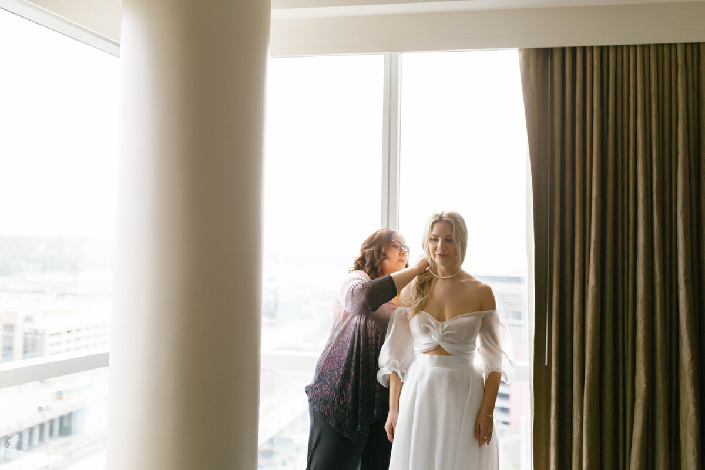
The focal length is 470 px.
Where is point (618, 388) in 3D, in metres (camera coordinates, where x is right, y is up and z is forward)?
(1.26, -0.72, 2.21)

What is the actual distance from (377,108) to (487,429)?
179 centimetres

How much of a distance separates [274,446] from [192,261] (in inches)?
66.4

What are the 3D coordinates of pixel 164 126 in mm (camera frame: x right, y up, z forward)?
(-629, 362, 1564)

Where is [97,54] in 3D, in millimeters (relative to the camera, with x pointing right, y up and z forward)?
(-1341, 951, 2465)

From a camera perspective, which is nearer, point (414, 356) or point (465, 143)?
point (414, 356)

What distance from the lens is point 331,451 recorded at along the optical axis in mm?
2094

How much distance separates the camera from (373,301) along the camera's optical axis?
2047 mm

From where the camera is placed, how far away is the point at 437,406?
6.36 ft

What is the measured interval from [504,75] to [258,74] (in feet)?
5.01

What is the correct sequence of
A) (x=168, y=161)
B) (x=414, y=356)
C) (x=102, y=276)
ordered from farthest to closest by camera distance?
(x=102, y=276) → (x=414, y=356) → (x=168, y=161)

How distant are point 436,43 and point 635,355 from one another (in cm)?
184

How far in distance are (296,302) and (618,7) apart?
2.31 metres

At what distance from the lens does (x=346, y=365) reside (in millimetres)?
2154

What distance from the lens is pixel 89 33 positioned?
2299 millimetres

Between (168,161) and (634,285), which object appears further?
(634,285)

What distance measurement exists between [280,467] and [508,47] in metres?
2.65

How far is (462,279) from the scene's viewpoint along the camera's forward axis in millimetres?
2086

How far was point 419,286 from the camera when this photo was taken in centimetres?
211

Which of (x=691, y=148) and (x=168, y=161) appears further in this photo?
(x=691, y=148)

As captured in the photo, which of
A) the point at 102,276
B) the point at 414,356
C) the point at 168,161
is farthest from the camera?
the point at 102,276

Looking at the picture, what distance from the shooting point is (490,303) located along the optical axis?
203 cm

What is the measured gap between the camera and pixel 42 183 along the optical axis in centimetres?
219
